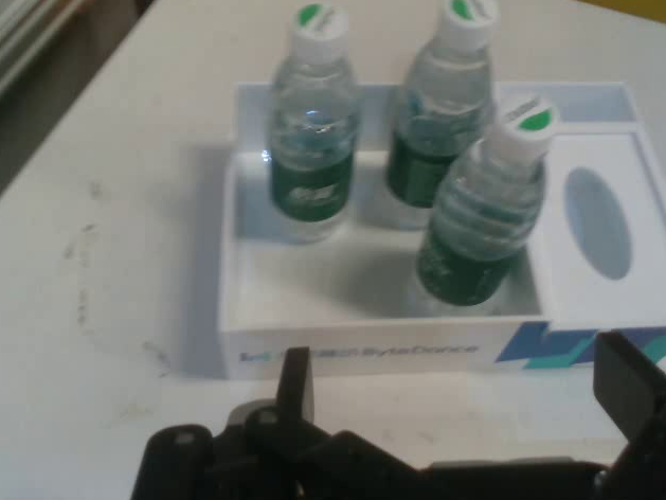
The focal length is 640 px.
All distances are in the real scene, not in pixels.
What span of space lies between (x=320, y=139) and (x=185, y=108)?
210 millimetres

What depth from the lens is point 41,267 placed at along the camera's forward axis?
1.511ft

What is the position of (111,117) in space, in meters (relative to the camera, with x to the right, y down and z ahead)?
(-0.185, -0.111, 0.538)

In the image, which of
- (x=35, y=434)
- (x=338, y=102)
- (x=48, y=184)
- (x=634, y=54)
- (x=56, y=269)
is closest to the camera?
(x=338, y=102)

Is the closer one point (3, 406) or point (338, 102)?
point (338, 102)

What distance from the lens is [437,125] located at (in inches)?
15.60

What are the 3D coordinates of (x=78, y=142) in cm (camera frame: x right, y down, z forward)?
(-20.5, -8.7, 52.2)

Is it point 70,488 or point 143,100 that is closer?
point 70,488

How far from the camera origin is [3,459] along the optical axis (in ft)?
1.28

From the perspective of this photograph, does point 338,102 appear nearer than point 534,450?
Yes

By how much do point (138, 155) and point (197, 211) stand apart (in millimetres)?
75

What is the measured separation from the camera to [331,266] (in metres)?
0.47

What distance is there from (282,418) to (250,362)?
279 mm

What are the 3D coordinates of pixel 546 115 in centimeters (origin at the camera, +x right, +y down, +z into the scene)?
(10.3, -6.5, 31.1)

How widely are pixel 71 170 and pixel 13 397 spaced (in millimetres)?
184

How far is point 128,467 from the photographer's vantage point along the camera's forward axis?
0.39 meters

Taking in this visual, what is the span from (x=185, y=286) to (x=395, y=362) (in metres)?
0.16

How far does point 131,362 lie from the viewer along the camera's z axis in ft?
1.41

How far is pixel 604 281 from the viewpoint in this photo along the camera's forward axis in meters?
0.40

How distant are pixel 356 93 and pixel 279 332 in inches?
5.88

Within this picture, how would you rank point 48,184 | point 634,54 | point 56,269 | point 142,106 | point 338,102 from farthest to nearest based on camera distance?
point 634,54
point 142,106
point 48,184
point 56,269
point 338,102

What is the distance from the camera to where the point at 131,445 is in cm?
40.1

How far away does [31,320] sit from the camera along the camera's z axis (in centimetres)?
44.0
